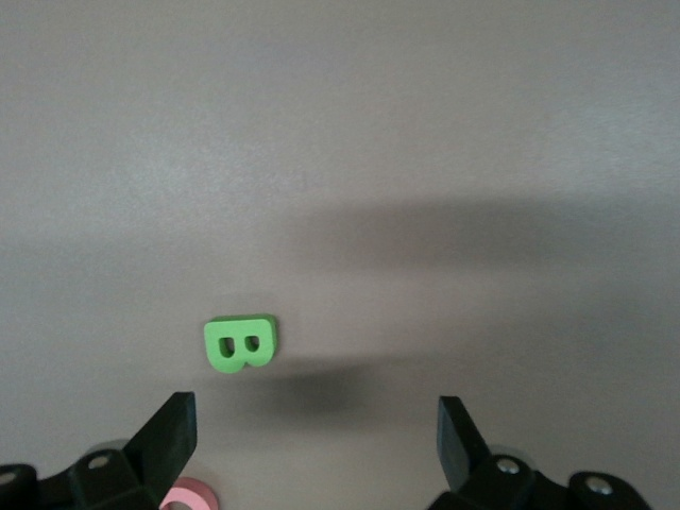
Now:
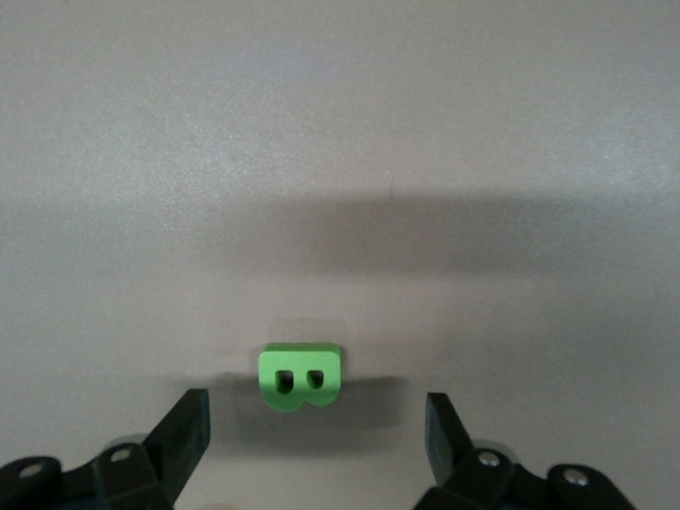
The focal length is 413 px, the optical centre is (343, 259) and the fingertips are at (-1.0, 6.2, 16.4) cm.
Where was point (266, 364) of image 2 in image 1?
[210, 333]
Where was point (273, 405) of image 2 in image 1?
[219, 367]
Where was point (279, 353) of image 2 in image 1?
[220, 323]
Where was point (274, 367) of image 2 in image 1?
[217, 335]
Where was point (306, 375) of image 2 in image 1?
[244, 340]
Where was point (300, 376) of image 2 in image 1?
[239, 341]
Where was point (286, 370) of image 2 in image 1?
[227, 337]
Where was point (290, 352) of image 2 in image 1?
[229, 321]
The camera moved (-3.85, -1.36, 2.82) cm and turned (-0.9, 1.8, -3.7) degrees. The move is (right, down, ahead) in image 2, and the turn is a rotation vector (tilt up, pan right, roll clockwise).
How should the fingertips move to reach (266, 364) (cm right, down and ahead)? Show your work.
Match in image 1: (210, 333)
Lens distortion: small
Corrected for the turn = (210, 333) rotated by (0.9, -1.8, 3.7) degrees = (192, 318)
Shift in x = 192 - 266 = -74 px
Pixels from centre = 192 - 343 = -151 px
Depth = (focal length · move right - pixels from centre · move ahead) / shift = (413 · (-3.85) - (-151) · 2.82) / (-74) = (-1590.05 - (-425.82)) / (-74) = -1164.23 / (-74) = 15.7 cm
Right of the camera = (x - centre x) · depth / focal length = (266 - 343) · 15.7 / 413 = -2.9 cm
Down from the camera = (y - centre y) · depth / focal length = (364 - 259) · 15.7 / 413 = 4.0 cm
Offset = (right, down, depth) - fingertips = (-2.9, 4.0, 15.7) - (-1.0, 6.2, 16.4) = (-1.9, -2.2, -0.7) cm
If I closed now, would that point be between the fingertips? no
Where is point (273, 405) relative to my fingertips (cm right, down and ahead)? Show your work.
Match in image 1: (219, 367)
Lens distortion: small
Corrected for the turn = (219, 367) rotated by (0.9, -1.8, 3.7) degrees = (199, 352)
Shift in x = 199 - 273 = -74 px
Pixels from centre = 199 - 343 = -144 px
Depth = (focal length · move right - pixels from centre · move ahead) / shift = (413 · (-3.85) - (-144) · 2.82) / (-74) = (-1590.05 - (-406.08)) / (-74) = -1183.97 / (-74) = 16.0 cm
Right of the camera = (x - centre x) · depth / focal length = (273 - 343) · 16.0 / 413 = -2.7 cm
Down from the camera = (y - centre y) · depth / focal length = (405 - 259) · 16.0 / 413 = 5.7 cm
Offset = (right, down, depth) - fingertips = (-2.7, 5.7, 16.0) - (-1.0, 6.2, 16.4) = (-1.7, -0.5, -0.4) cm
If I closed now, would that point be between the fingertips? yes
